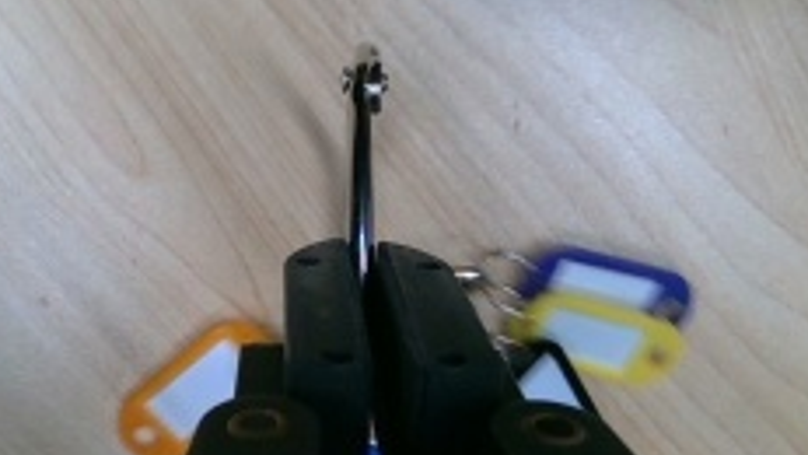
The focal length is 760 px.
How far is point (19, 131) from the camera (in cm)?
17.9
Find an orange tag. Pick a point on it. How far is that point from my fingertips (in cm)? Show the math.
Where the fingertips would meet: pixel (359, 324), depth ≈ 11.2 cm
Orange tag: pixel (162, 411), depth ≈ 19.7 cm
Ahead = object depth - fingertip depth = 19.7 - 11.2 = 8.5 cm
Right of the fingertips ≈ -4.4 cm
Down from the fingertips ≈ 2.8 cm
Distance = √(ahead² + right² + down²) = √(8.5² + (-4.4)² + 2.8²) = 10.0 cm
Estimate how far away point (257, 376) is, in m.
0.092
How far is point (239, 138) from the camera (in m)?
0.184
